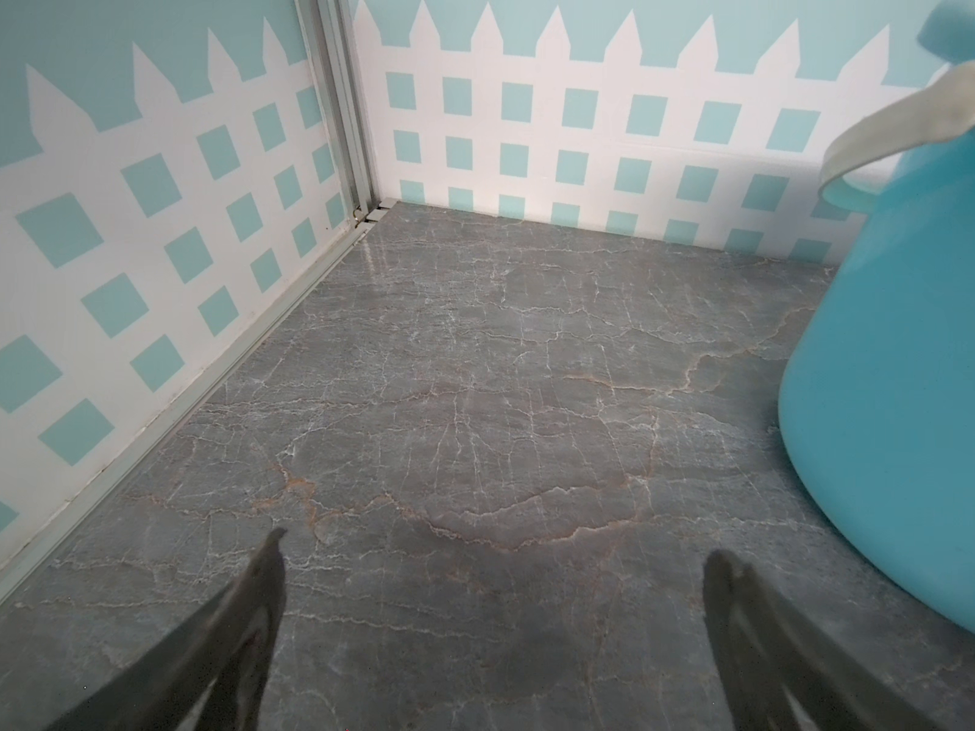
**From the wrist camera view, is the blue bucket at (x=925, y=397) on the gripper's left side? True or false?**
false

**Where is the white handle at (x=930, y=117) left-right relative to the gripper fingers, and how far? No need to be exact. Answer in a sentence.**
To line the gripper up with the white handle at (x=930, y=117), it needs to move 13 cm right.

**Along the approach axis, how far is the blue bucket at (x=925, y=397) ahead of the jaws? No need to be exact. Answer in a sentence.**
The axial distance from the jaws to the blue bucket at (x=925, y=397) is 6 cm.

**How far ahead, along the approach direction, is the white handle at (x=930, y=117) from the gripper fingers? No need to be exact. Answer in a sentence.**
Ignoring sideways offset, the white handle at (x=930, y=117) is ahead of the fingertips along the approach axis by 7 cm.

